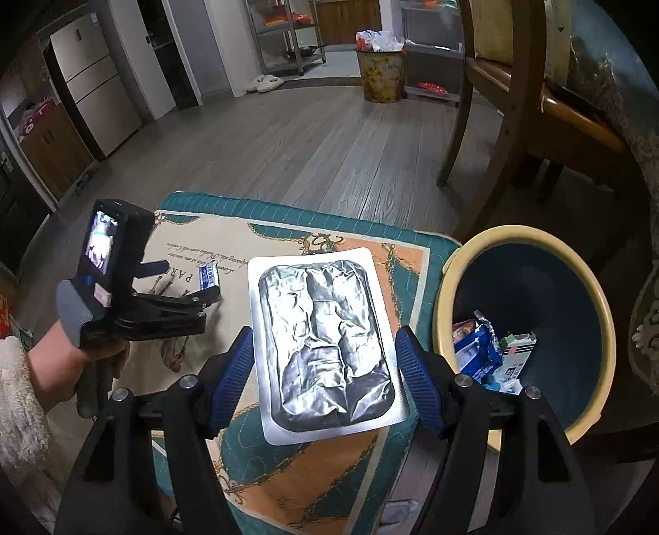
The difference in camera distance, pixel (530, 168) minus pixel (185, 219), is 0.194 m.
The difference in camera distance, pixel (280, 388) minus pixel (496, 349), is -0.198 m.
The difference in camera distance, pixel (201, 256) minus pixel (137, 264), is 0.170 m.
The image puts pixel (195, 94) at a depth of 1.535 m.
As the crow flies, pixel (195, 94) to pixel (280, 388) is 2.357 m.
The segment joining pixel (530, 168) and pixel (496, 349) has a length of 0.658 m.
